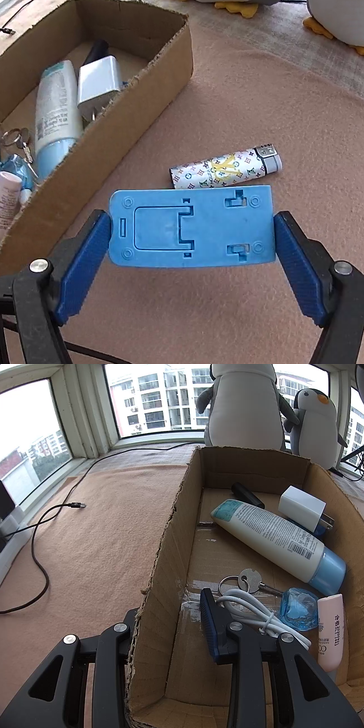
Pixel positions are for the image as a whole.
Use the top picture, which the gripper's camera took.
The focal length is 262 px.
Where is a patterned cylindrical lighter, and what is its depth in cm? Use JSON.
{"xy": [224, 169], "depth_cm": 18.5}
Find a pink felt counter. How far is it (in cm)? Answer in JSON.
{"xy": [337, 147], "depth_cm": 19.9}
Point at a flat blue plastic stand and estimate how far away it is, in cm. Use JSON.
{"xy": [191, 226], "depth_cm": 10.9}
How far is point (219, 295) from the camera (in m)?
0.151
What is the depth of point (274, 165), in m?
0.186
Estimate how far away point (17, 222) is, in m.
0.118
